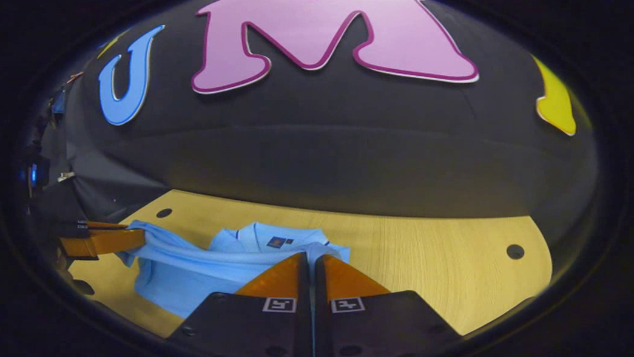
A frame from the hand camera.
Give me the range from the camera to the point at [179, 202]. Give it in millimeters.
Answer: 472 millimeters
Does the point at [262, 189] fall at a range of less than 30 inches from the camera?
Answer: Yep
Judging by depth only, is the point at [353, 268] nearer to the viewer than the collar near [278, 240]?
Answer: Yep
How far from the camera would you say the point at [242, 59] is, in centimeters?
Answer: 17.8 centimeters
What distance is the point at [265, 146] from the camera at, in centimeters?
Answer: 29.6 centimeters
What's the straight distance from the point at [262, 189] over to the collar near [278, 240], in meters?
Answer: 0.130 meters
